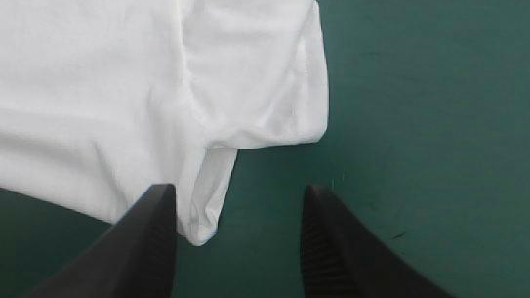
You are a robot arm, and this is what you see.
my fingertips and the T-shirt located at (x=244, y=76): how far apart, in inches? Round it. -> 6 in.
